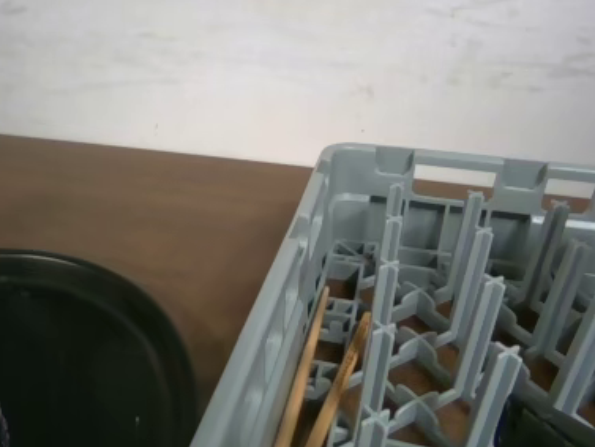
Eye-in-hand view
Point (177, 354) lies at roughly 31.3 cm from the camera.
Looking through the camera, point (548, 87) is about 56.1 cm away.
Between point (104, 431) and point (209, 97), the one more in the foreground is point (104, 431).
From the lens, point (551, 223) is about 38.3 cm away.
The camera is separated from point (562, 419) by 8.3 cm.
